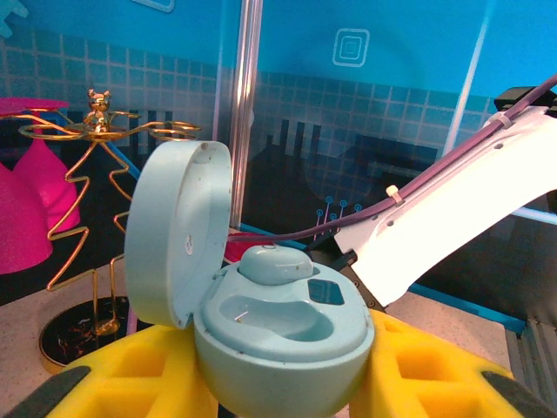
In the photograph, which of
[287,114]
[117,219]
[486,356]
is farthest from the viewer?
[287,114]

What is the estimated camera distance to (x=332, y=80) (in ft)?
2.516

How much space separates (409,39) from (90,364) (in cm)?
77.3

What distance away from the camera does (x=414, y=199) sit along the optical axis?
0.260 meters

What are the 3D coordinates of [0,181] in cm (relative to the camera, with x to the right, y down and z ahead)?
(-29.0, -2.8, 35.0)

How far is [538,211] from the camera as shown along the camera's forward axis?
0.629 m

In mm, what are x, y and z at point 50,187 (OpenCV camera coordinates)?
(-294, -27, 432)

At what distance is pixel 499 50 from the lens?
1.993 feet

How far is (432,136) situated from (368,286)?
54.0 centimetres

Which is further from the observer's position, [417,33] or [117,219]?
[417,33]

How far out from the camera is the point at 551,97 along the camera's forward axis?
26.2 centimetres

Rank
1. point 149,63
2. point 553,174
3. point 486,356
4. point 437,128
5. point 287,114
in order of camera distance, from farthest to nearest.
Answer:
point 287,114, point 437,128, point 149,63, point 486,356, point 553,174

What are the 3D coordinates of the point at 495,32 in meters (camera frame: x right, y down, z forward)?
(0.392, -0.318, 0.605)

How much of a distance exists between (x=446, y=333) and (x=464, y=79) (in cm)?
47.4

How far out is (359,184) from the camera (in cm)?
78.9

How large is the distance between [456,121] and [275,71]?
425 millimetres

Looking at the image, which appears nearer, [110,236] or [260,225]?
[110,236]

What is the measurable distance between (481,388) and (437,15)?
29.89 inches

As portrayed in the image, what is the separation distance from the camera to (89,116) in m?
0.376

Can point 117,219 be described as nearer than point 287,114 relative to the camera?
Yes

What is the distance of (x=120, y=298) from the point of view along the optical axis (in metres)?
0.537

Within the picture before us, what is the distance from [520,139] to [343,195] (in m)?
0.578

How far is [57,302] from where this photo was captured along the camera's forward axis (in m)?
0.536
